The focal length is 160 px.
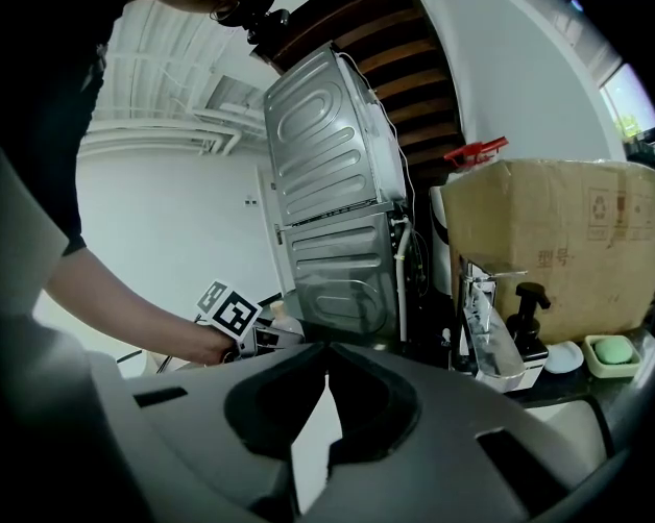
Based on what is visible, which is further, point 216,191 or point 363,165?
point 216,191

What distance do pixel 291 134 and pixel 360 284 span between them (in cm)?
71.1

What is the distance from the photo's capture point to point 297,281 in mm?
790

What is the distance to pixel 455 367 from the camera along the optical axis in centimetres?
16.9

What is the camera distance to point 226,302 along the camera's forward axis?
0.202m

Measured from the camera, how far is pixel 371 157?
0.458m

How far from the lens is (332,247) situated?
61.7 cm

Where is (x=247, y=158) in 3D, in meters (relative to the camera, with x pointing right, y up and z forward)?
(-1.201, 1.560, 1.990)

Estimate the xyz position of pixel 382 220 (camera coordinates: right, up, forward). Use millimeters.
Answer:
(175, 132, 481)

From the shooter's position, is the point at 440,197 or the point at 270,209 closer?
the point at 440,197

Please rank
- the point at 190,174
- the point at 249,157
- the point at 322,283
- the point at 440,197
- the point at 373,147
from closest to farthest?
1. the point at 373,147
2. the point at 322,283
3. the point at 440,197
4. the point at 190,174
5. the point at 249,157

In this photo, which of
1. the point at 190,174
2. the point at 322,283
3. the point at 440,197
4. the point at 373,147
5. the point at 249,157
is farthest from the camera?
the point at 249,157

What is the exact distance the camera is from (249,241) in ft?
6.711

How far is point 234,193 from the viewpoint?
1.860m

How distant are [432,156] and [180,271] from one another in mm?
3047

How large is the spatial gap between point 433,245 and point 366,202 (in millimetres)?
854

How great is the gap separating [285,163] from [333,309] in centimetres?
71.0

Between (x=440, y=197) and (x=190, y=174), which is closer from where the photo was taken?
(x=440, y=197)

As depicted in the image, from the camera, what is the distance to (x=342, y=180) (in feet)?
1.712

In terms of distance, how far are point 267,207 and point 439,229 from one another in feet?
7.343

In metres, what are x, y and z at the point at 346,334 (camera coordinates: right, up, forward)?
(0.044, -0.168, 0.338)

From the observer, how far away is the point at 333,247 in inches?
24.16

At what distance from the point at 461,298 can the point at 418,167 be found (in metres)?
2.101
